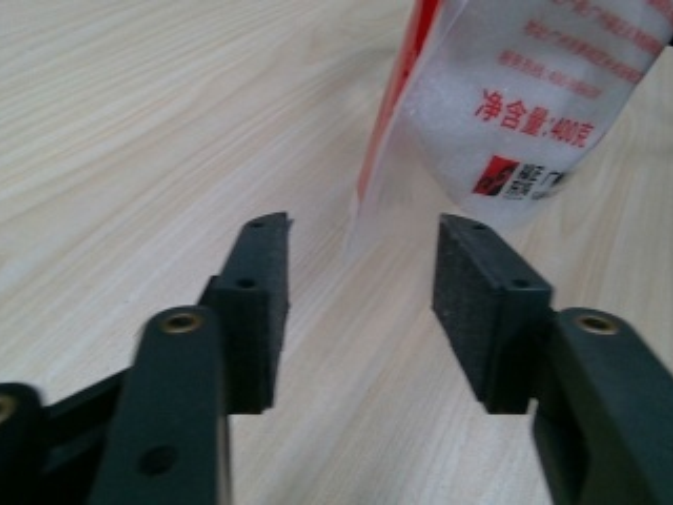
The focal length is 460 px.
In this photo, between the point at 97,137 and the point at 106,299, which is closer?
the point at 106,299

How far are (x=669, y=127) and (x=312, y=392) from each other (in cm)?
32.0

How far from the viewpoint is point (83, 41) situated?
26.1 centimetres

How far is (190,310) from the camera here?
0.251 ft

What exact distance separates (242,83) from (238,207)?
102 millimetres

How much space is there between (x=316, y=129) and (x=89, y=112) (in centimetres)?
11.2

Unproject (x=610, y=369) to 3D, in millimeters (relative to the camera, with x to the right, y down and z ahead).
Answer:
(38, 16, 64)

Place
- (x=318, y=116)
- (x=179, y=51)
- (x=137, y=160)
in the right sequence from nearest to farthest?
(x=137, y=160) < (x=318, y=116) < (x=179, y=51)

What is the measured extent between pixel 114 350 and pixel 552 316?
0.420ft

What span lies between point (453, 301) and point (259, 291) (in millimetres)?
45

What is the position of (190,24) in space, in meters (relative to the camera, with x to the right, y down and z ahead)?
(-0.096, -0.149, 0.296)

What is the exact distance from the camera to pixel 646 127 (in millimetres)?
309

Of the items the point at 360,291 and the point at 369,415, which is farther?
the point at 360,291

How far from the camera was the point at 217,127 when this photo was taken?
0.23 metres

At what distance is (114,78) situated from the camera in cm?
24.2

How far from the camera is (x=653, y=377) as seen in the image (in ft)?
0.20

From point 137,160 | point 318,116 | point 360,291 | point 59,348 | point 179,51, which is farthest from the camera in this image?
point 179,51

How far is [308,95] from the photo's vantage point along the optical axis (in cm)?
26.2

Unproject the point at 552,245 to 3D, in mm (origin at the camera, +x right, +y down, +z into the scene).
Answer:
(100, -3, 212)

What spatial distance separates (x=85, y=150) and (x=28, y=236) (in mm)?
53

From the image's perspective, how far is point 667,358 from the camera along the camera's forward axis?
0.18 meters

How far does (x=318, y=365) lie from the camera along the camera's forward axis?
0.15 m
